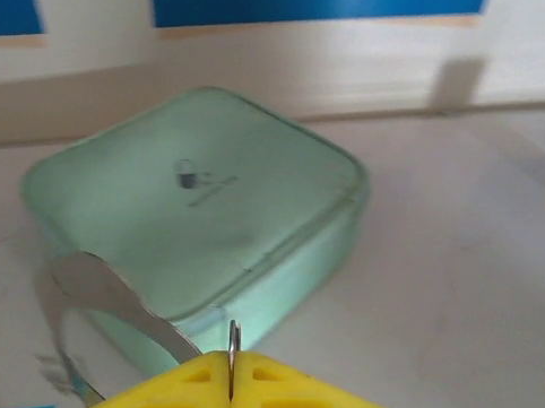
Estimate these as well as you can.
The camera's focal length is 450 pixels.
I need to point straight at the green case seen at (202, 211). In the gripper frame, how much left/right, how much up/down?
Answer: Move the gripper 2 cm left and 9 cm down.
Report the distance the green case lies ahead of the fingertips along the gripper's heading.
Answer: Approximately 26 cm.
